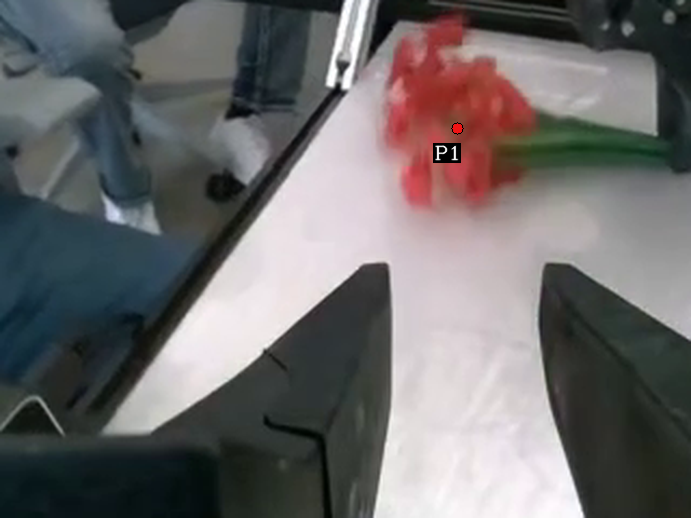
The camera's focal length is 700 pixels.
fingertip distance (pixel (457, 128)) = 30.5 centimeters
